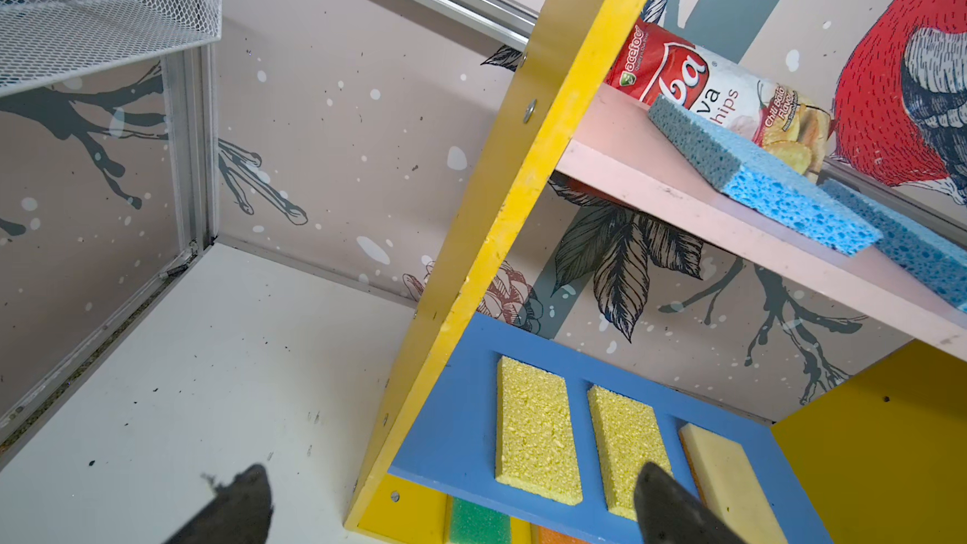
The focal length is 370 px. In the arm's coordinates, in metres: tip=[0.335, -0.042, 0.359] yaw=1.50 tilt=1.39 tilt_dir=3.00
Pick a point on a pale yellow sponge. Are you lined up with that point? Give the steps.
Pale yellow sponge: pixel (535, 434)
Spot straight below the gripper: below the picture
Gap right in the picture ~ 0.157 m
Gap up in the picture ~ 0.141 m
Picture right, in the arm's axes = (cos(yaw), sin(yaw)) = (cos(1.50), sin(1.50)) = (0.071, 0.997)
Picture up, in the arm's axes = (-sin(yaw), cos(yaw)) = (-0.997, 0.071)
Move = gap right * picture right + gap up * picture up = 0.157 * (0.071, 0.997) + 0.141 * (-0.997, 0.071) = (-0.129, 0.167) m
Goal = tip + move = (0.335, -0.042) + (-0.129, 0.167) = (0.206, 0.125) m
Length of the move = sqrt((-0.129)**2 + 0.167**2) = 0.211 m
Lined up (within 0.02 m)? 0.211 >= 0.02, so no
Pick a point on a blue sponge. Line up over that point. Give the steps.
Blue sponge: pixel (748, 174)
Spot straight below the gripper: below the picture
Gap right in the picture ~ 0.110 m
Gap up in the picture ~ 0.102 m
Picture right, in the arm's axes = (cos(yaw), sin(yaw)) = (cos(1.50), sin(1.50)) = (0.071, 0.997)
Picture up, in the arm's axes = (-sin(yaw), cos(yaw)) = (-0.997, 0.071)
Move = gap right * picture right + gap up * picture up = 0.110 * (0.071, 0.997) + 0.102 * (-0.997, 0.071) = (-0.094, 0.117) m
Goal = tip + move = (0.335, -0.042) + (-0.094, 0.117) = (0.241, 0.075) m
Length of the move = sqrt((-0.094)**2 + 0.117**2) = 0.150 m
Already lined up (within 0.02 m)? 0.150 >= 0.02, so no
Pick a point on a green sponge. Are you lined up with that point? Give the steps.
Green sponge: pixel (476, 526)
Spot straight below the gripper: below the picture
Gap right in the picture ~ 0.150 m
Gap up in the picture ~ 0.112 m
Picture right, in the arm's axes = (cos(yaw), sin(yaw)) = (cos(1.50), sin(1.50)) = (0.071, 0.997)
Picture up, in the arm's axes = (-sin(yaw), cos(yaw)) = (-0.997, 0.071)
Move = gap right * picture right + gap up * picture up = 0.150 * (0.071, 0.997) + 0.112 * (-0.997, 0.071) = (-0.101, 0.158) m
Goal = tip + move = (0.335, -0.042) + (-0.101, 0.158) = (0.234, 0.116) m
Length of the move = sqrt((-0.101)**2 + 0.158**2) = 0.188 m
Lined up (within 0.02 m)? 0.188 >= 0.02, so no
